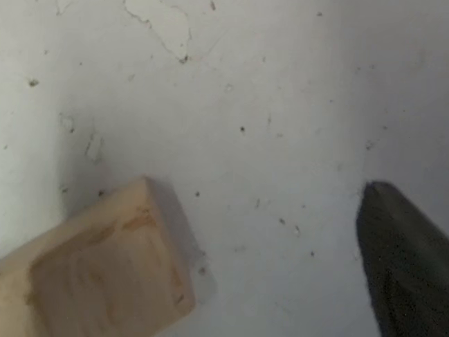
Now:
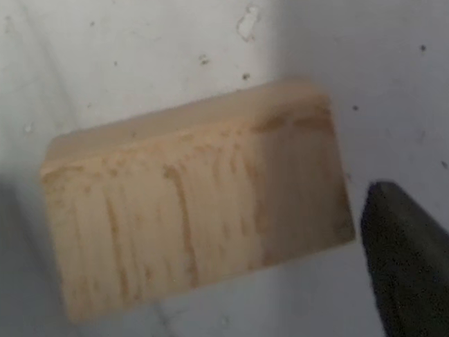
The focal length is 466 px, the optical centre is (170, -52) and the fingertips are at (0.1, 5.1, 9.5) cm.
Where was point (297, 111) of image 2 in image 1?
[122, 217]
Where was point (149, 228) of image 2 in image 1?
out of view
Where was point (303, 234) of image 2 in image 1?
[151, 317]
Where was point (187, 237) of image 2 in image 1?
out of view
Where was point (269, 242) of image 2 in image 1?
[124, 331]
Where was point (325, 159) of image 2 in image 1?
[154, 249]
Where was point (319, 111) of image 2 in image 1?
[140, 211]
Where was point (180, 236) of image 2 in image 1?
out of view
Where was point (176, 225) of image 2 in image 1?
out of view
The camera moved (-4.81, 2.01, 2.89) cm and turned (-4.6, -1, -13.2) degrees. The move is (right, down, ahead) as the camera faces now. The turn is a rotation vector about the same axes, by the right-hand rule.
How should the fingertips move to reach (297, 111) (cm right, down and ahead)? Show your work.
Match in image 1: (122, 217)
Lens distortion: small
Without the rotation = (122, 217) rotated by (4.6, 1, 13.2) degrees = (79, 153)
Disparity in x = 79 - 297 = -218 px
Pixels from centre = 79 - 170 = -91 px
Depth = (focal length · move right - pixels from centre · move ahead) / disparity = (466 · (-4.81) - (-91) · 2.89) / (-218) = (-2241.46 - (-262.99)) / (-218) = -1978.47 / (-218) = 9.1 cm
Right of the camera ≈ 2.5 cm
Down from the camera ≈ 3.0 cm
From the fingertips = (right, down, depth) - fingertips = (2.5, 3.0, 9.1) - (0.1, 5.1, 9.5) = (2.4, -2.1, -0.4) cm
Between the fingers? no
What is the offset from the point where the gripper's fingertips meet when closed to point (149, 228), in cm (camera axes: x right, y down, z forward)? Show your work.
Match in image 1: out of view, so can't triangulate
Depth by eye ≈ 9.2 cm
Right of the camera ≈ -0.4 cm
Down from the camera ≈ 5.1 cm
From the fingertips = (right, down, depth) - fingertips = (-0.4, 5.1, 9.2) - (0.1, 5.1, 9.5) = (-0.5, 0.0, -0.3) cm
Between the fingers? yes
